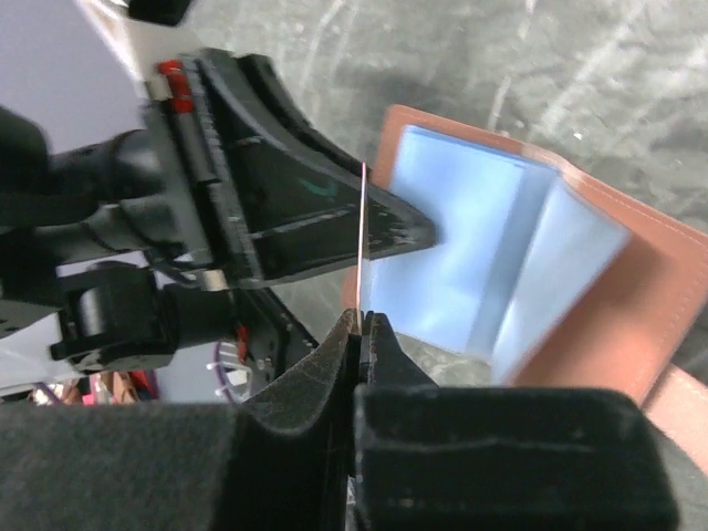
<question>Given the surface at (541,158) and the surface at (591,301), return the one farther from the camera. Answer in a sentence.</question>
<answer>The surface at (541,158) is more distant.</answer>
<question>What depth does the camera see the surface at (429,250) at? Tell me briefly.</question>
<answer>Roughly 21.8 centimetres.</answer>
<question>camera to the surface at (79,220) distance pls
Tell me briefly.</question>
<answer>About 22.3 centimetres.</answer>
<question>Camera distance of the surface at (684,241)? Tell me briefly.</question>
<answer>Roughly 14.3 centimetres from the viewpoint.</answer>
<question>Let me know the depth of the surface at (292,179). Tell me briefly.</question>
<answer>Roughly 21.2 centimetres from the viewpoint.</answer>
